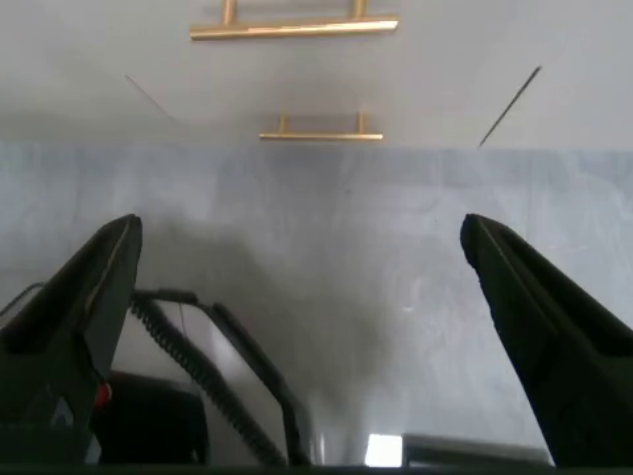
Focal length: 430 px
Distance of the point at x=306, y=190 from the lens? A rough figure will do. That's 67 cm.
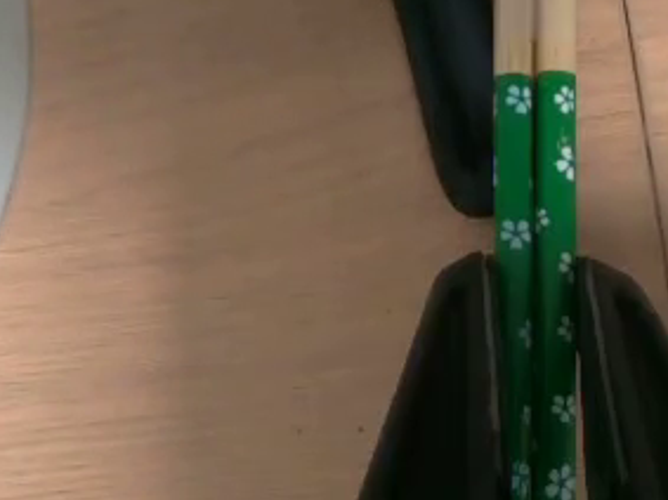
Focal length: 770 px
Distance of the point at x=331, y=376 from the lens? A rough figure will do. That's 15 cm.
